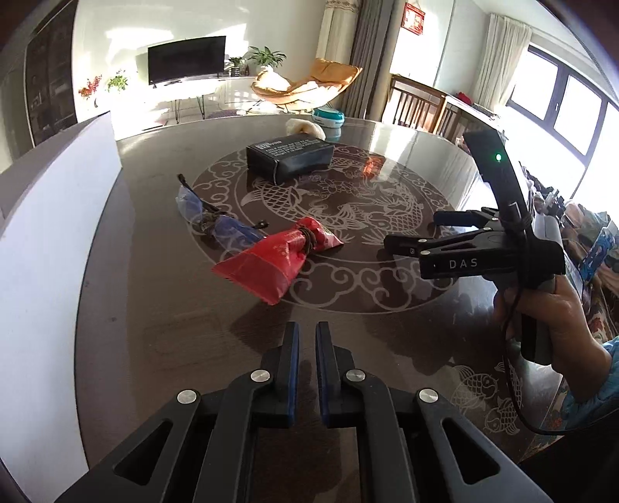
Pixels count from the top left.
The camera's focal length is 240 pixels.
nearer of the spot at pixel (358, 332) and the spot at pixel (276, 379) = The spot at pixel (276, 379).
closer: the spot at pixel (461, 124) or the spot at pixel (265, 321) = The spot at pixel (265, 321).
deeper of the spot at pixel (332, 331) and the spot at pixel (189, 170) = The spot at pixel (189, 170).
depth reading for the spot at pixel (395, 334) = 15.8 cm.
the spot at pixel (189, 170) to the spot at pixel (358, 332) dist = 27.3 cm.
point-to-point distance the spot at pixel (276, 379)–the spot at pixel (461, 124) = 380.7 cm.
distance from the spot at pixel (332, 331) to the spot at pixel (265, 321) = 4.4 cm.
